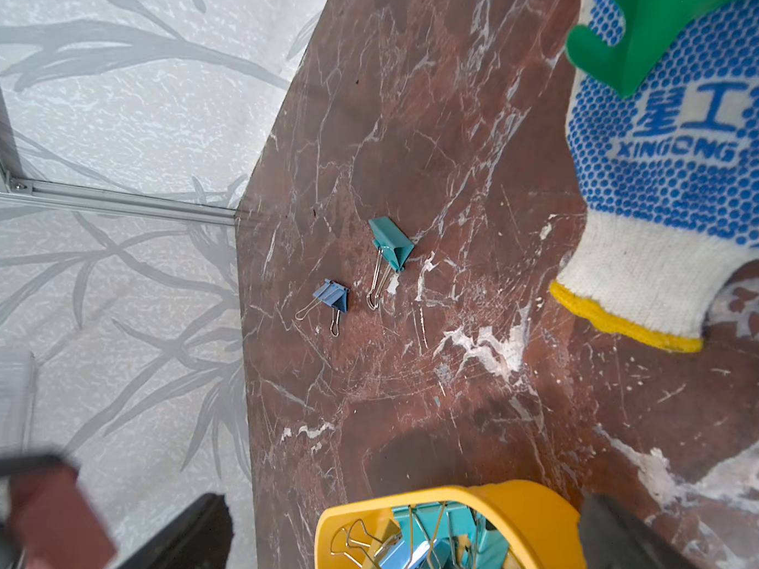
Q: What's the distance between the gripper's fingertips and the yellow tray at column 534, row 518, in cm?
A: Distance from the claw tips to the yellow tray at column 534, row 518 is estimated at 11.1 cm.
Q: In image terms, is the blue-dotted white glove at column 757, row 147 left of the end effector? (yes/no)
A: No
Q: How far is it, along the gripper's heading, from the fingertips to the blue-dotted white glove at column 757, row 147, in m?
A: The remaining forward travel before the fingers are even with the blue-dotted white glove at column 757, row 147 is 0.090 m.
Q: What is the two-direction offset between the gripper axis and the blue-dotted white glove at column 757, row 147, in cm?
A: Aligning the claw with the blue-dotted white glove at column 757, row 147 in the gripper frame takes 13.5 cm to the right and 7.2 cm up.
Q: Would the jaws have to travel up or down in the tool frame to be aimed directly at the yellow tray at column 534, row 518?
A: In the gripper frame, the vertical direction toward the yellow tray at column 534, row 518 is down.
